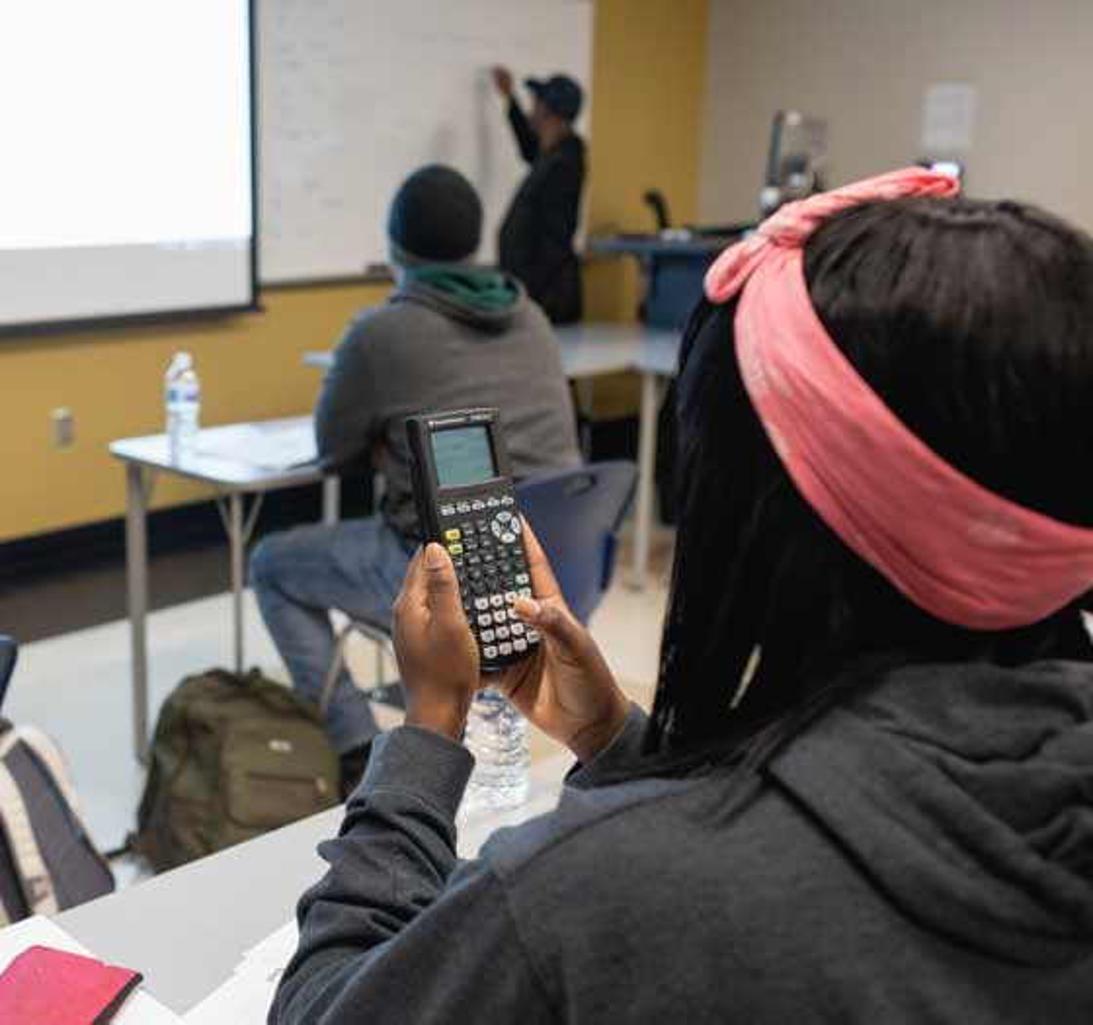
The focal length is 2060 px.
true width of the plastic water bottle at column 496, row 752 (meters): 0.06
the olive green backpack at column 231, row 766 real width (meters): 0.28
measured distance the olive green backpack at column 231, row 766 to the plastic water bottle at column 496, row 752 (meters): 1.05
less depth (the white paper on desk at column 262, row 444 vs the plastic water bottle at column 496, row 752): plastic water bottle
the olive green backpack at column 231, row 766 camera range (meters): 3.40
